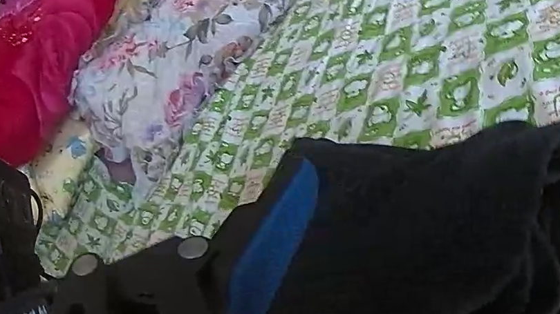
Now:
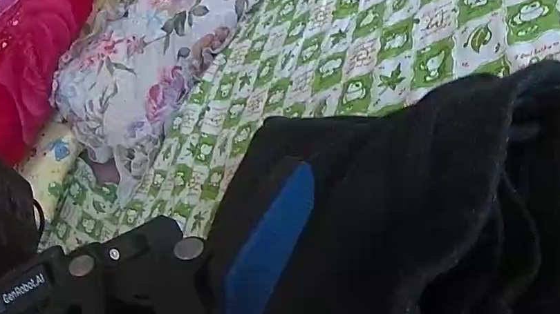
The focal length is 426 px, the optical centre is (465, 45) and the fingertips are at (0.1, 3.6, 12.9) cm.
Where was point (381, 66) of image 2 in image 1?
[408, 91]
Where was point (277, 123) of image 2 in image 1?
[307, 147]
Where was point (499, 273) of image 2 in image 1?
[528, 307]
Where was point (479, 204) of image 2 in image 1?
[514, 249]
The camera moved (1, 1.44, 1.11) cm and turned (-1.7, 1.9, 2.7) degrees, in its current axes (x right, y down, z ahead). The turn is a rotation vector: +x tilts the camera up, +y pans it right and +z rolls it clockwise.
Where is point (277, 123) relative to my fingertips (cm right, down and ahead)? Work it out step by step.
Match in image 1: (307, 147)
Lens distortion: too large to triangulate
Depth by eye ~ 26.2 cm
Right of the camera ~ -12.5 cm
Down from the camera ~ 5.2 cm
From the fingertips = (right, down, depth) - fingertips = (-12.5, 5.2, 26.2) - (0.1, 3.6, 12.9) = (-12.6, 1.6, 13.3) cm
Would closing now pinch that exact spot? no
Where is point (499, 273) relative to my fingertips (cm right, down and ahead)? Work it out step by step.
Match in image 1: (528, 307)
Lens distortion: too large to triangulate
Depth by eye ~ 11.7 cm
Right of the camera ~ 1.1 cm
Down from the camera ~ 7.0 cm
From the fingertips = (right, down, depth) - fingertips = (1.1, 7.0, 11.7) - (0.1, 3.6, 12.9) = (1.0, 3.4, -1.2) cm
Would closing now pinch that exact spot? no
